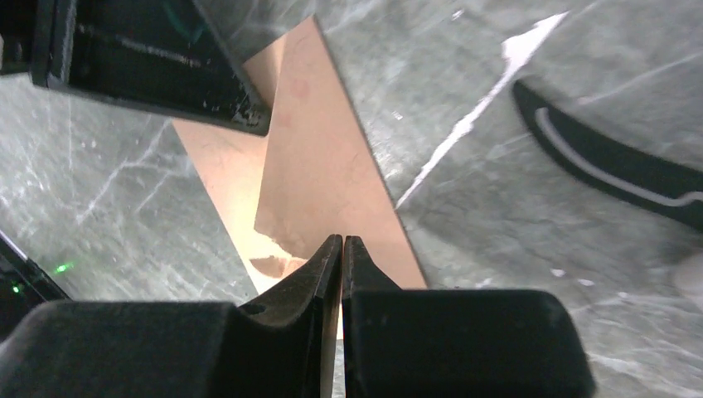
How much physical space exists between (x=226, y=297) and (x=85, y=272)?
18.2 cm

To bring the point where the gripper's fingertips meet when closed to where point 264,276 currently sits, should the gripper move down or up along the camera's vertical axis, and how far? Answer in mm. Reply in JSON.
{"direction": "down", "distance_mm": 31}

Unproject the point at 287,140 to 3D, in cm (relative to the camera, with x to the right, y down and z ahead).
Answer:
(-3.6, -2.9, 18.1)

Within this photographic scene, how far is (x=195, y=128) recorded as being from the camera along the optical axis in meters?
0.207

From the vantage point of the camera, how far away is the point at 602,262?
0.141m

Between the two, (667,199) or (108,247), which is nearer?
(667,199)

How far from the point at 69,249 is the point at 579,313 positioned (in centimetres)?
40.7

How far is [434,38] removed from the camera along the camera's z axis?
139mm

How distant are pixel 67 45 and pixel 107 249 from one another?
23.5 cm

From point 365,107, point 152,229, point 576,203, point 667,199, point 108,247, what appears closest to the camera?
point 667,199

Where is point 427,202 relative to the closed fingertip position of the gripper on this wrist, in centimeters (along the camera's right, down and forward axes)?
(3.7, -1.6, 1.5)

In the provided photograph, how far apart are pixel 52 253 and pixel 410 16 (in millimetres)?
404

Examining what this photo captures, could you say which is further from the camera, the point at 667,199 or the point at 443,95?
the point at 443,95

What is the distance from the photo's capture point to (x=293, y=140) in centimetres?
18.0

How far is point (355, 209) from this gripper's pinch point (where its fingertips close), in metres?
0.033

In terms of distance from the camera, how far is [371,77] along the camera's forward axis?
154mm

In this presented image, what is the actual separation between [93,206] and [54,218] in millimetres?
73

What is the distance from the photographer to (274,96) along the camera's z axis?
0.578 ft

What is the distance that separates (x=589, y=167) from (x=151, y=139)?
0.783 ft

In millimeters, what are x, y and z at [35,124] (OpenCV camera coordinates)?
(-255, -57, 281)

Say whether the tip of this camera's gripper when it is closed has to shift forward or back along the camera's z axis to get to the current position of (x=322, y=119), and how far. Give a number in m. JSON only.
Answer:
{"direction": "forward", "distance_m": 0.020}

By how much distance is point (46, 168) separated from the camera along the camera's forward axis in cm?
29.7

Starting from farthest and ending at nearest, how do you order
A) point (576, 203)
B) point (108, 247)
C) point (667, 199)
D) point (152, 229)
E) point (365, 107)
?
point (108, 247) > point (152, 229) > point (365, 107) > point (576, 203) > point (667, 199)

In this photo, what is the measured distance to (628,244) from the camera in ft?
0.444

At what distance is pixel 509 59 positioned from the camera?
130mm

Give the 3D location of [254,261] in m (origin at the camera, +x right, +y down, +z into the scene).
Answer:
(-0.065, 0.040, 0.225)

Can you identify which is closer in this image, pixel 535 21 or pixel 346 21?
pixel 535 21
